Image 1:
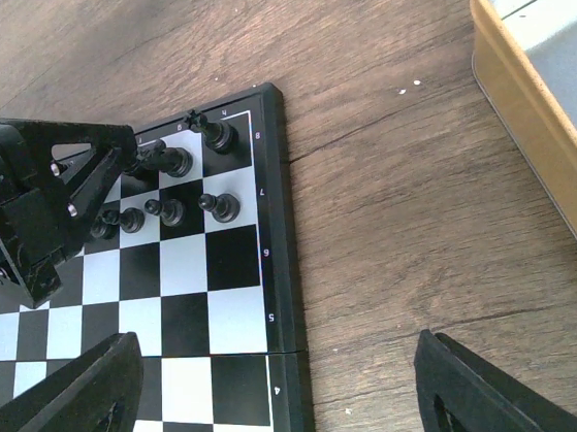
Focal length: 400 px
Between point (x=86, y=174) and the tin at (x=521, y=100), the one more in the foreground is the tin at (x=521, y=100).
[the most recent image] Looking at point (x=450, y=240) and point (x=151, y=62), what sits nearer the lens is point (x=450, y=240).
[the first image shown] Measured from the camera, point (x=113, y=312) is 9.2in away.
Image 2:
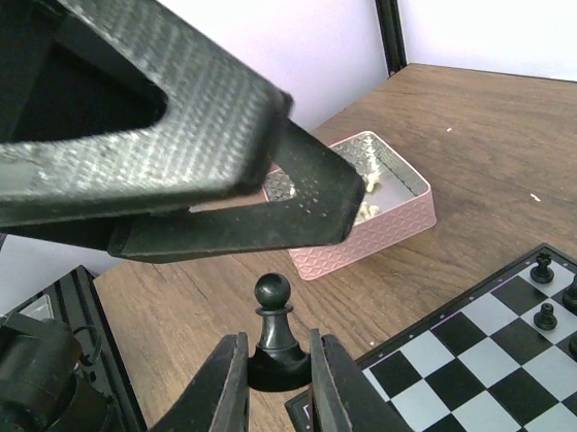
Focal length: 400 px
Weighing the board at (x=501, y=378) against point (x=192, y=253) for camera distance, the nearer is point (x=192, y=253).
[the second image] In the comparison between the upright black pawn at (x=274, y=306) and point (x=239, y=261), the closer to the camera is the upright black pawn at (x=274, y=306).
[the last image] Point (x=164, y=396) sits 16.1in from the camera.
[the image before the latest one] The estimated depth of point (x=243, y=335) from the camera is 7.8in.
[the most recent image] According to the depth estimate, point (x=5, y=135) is 3.0in from the camera.
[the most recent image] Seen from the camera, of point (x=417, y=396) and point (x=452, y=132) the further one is point (x=452, y=132).
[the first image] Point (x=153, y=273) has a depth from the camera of 9.0in.
